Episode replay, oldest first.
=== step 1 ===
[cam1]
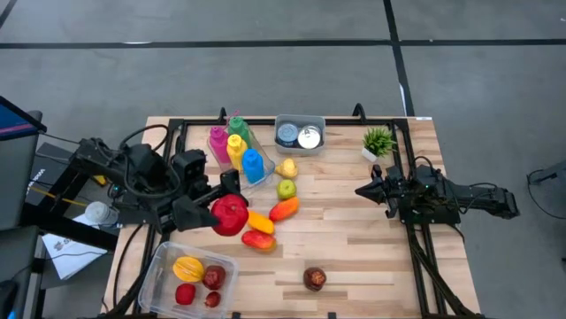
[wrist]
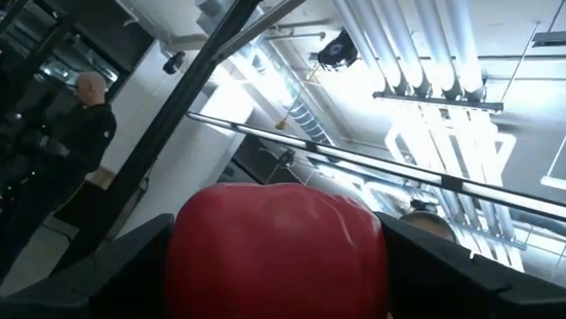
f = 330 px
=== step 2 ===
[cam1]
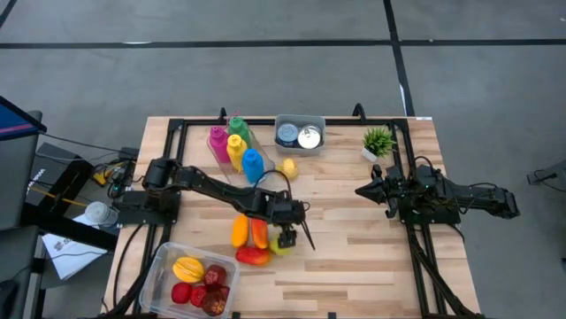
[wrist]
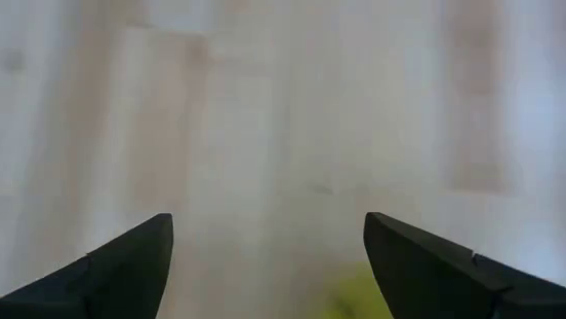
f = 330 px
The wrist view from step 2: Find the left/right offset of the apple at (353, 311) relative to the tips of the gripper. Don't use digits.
Five centimetres to the right
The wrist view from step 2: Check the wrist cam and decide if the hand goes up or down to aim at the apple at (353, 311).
Down
